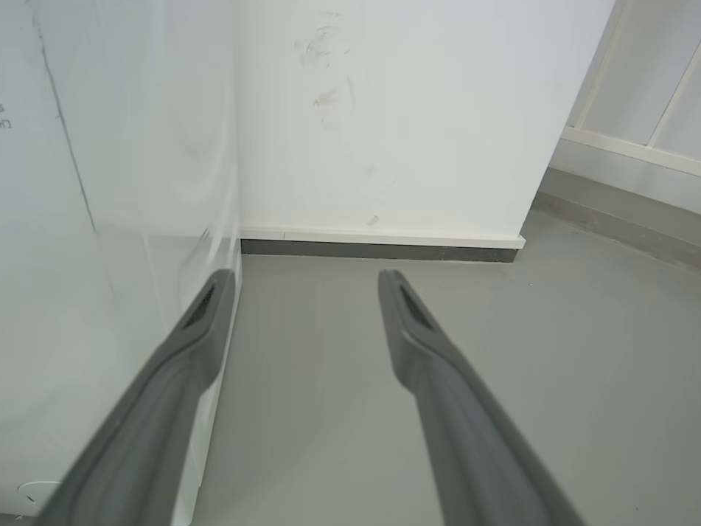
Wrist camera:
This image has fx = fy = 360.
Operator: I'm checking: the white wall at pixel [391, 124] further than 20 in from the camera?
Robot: yes
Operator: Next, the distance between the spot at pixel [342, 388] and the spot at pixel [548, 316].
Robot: roughly 491 mm
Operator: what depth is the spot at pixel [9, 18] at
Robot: I'd say 110 mm.
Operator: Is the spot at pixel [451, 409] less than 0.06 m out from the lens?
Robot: no
